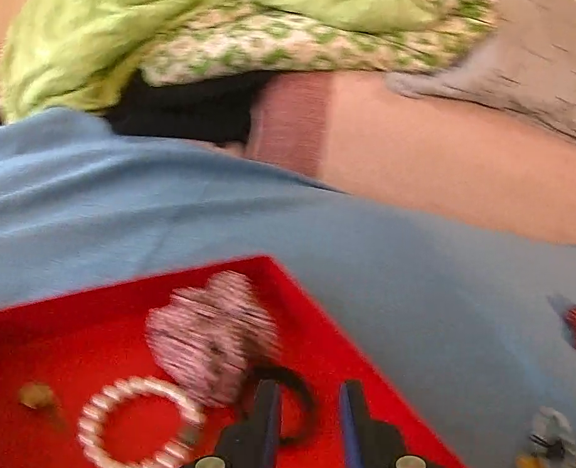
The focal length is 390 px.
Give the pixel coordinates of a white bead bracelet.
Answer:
[138, 428]

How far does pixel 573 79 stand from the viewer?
0.523 m

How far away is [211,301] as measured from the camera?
0.817 feet

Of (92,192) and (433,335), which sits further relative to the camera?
(92,192)

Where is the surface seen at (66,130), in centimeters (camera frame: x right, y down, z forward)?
(-31.5, -15.9, 47.6)

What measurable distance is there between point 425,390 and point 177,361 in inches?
7.01

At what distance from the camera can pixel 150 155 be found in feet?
1.488

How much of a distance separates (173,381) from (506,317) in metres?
0.328

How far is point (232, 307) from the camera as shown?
0.823 ft

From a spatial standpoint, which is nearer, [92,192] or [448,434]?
[448,434]

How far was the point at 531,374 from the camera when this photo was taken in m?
0.281

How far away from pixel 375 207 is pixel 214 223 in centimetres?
23.5

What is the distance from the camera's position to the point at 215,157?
0.504 m

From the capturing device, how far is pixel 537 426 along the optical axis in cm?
23.3

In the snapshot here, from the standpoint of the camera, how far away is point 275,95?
56.7 centimetres

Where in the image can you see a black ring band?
(298, 406)

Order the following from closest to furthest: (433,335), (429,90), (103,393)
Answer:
(103,393) → (433,335) → (429,90)

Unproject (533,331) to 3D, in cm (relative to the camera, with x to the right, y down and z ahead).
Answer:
(25.8, 9.5, 33.7)

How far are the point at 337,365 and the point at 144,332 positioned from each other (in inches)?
5.40
